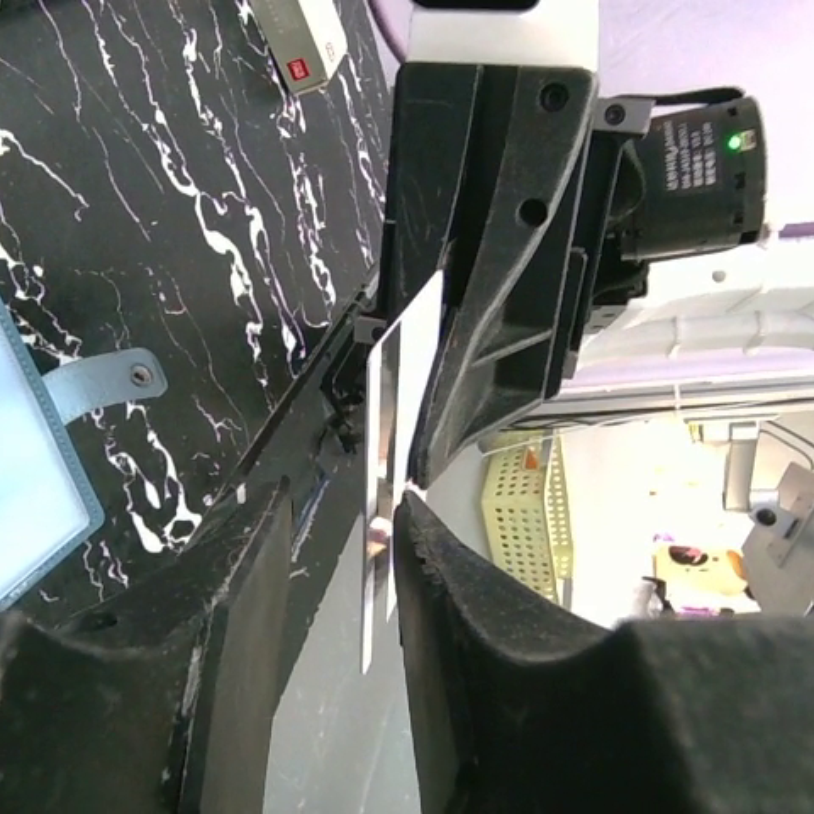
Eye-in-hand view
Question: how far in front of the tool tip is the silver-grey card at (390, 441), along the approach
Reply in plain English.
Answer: The silver-grey card at (390, 441): 0.008 metres.

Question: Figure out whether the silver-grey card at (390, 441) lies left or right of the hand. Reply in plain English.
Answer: Looks like right.

